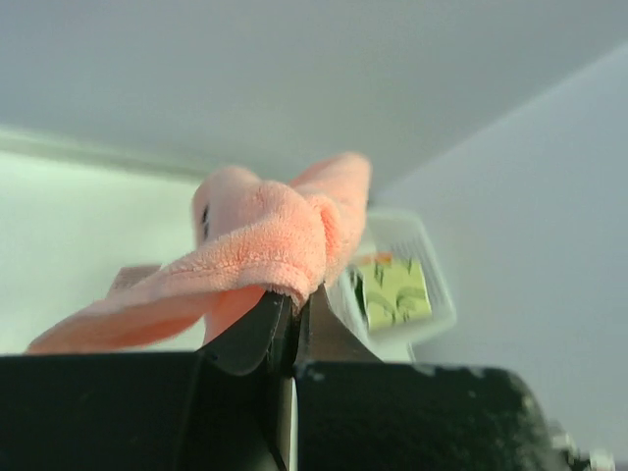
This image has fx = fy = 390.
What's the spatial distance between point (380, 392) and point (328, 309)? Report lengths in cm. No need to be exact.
Looks like 8 centimetres.
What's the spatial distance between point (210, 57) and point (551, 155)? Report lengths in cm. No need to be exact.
Looks like 64 centimetres.
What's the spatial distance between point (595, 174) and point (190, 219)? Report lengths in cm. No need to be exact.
Looks like 70 centimetres.
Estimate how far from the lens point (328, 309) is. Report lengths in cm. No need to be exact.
11 centimetres, roughly.
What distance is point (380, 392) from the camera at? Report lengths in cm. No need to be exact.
3 centimetres or so.
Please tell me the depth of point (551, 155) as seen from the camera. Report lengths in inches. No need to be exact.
Roughly 29 inches from the viewpoint.
